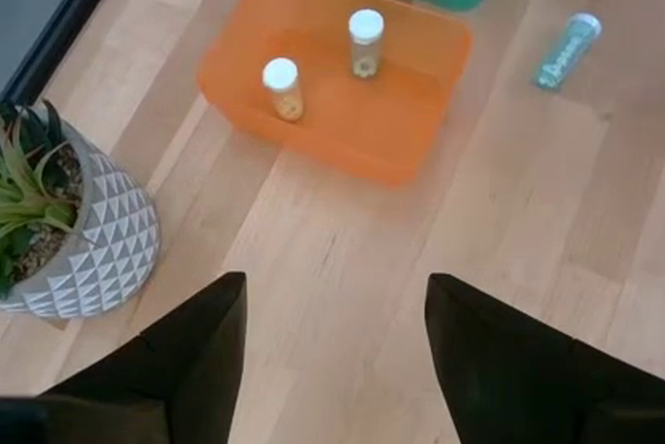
### Were the potted plant dragged directly toward the gripper, would it drift left or right in this view?
Right

### In a horizontally flipped, selfie-style version of this photo, is the potted plant on the right or left?
Right

